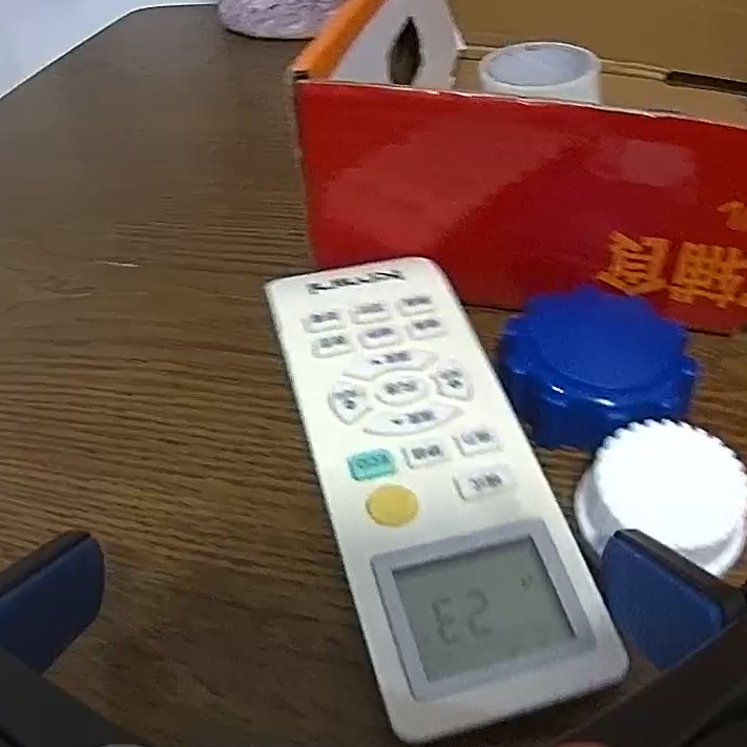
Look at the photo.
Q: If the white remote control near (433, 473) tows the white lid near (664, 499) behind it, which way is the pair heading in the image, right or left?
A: Left.
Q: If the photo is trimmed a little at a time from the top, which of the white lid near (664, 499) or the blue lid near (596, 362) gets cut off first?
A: The blue lid.
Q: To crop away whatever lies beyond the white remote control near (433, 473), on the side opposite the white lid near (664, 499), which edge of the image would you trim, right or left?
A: Left.
